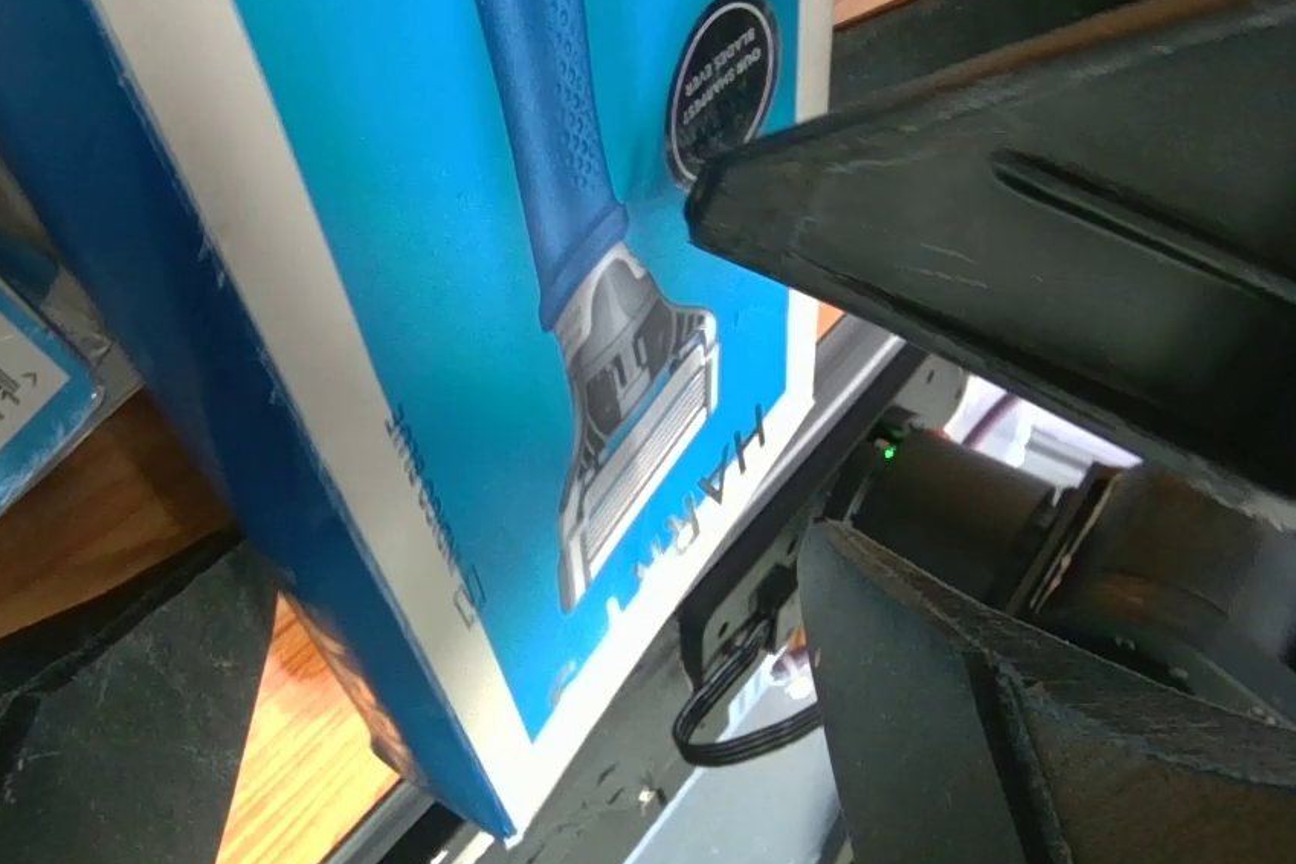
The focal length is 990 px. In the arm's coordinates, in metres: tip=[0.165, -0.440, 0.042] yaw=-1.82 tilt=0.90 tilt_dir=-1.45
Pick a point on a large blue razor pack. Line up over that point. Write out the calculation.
Large blue razor pack: at (364, 83)
Going straight down, the gripper lands at: (538, 541)
Error right in the image ≈ -0.027 m
Error up in the image ≈ 0.074 m
Image right, in the arm's axes = (cos(yaw), sin(yaw)) = (cos(-1.82), sin(-1.82)) = (-0.247, -0.969)
Image up, in the arm's axes = (-sin(yaw), cos(yaw)) = (0.969, -0.247)
Move = error right × image right + error up × image up = -0.027 × (-0.247, -0.969) + 0.074 × (0.969, -0.247) = (0.078, 0.008) m
Goal = tip + move = (0.165, -0.440) + (0.078, 0.008) = (0.243, -0.432) m
Length of the move = √(0.078² + 0.008²) = 0.078 m
Lined up before the move (within 0.02 m)? 0.078 ≥ 0.02, so no
